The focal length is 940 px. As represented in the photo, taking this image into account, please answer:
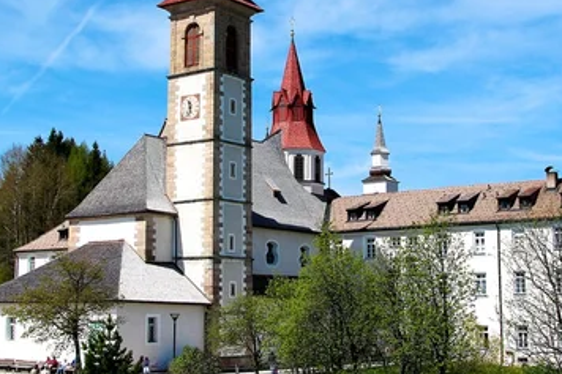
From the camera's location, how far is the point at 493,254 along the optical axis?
184ft

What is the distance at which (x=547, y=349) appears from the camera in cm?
4630

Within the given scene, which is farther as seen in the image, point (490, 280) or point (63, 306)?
point (490, 280)

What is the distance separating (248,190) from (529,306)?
54.7 feet

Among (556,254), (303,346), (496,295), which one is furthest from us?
(496,295)

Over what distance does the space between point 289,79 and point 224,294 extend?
32.0m

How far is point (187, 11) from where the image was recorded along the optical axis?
53.7 meters

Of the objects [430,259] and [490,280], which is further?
[490,280]

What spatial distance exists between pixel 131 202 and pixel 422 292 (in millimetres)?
18770

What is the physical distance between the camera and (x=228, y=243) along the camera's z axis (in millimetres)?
51884

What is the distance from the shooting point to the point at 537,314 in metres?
47.5

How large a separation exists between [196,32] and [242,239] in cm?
1203

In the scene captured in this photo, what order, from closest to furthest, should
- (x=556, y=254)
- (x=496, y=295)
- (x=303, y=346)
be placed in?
(x=303, y=346) < (x=556, y=254) < (x=496, y=295)

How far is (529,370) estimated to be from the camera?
1828 inches

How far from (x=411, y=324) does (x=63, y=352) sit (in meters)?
17.6

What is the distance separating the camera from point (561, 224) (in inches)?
2018

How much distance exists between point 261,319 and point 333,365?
207 inches

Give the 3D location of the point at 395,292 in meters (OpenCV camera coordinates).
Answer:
(4.83, 4.46, 39.88)

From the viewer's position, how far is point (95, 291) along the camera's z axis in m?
40.6

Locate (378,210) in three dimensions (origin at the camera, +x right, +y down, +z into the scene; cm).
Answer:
(648, 157, 6282)

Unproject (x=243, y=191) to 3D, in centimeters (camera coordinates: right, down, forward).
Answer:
(-209, 26, 5336)

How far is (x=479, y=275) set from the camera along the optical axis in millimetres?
56711

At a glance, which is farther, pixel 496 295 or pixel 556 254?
pixel 496 295
